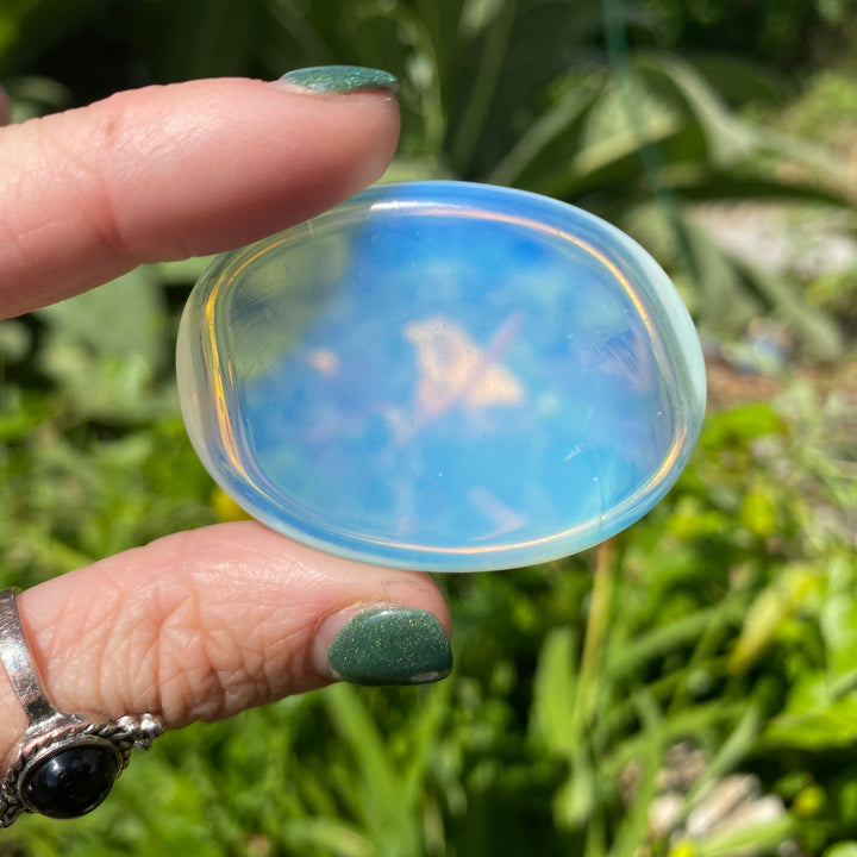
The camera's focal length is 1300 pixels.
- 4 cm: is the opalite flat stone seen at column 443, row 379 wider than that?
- yes
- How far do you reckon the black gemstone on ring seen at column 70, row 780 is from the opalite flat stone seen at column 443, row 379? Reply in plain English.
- Straight-line distance, the black gemstone on ring seen at column 70, row 780 to the opalite flat stone seen at column 443, row 379: 5.6 cm.
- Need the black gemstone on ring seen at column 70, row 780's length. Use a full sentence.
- At its longest, the black gemstone on ring seen at column 70, row 780 measures roughly 1.1 cm.
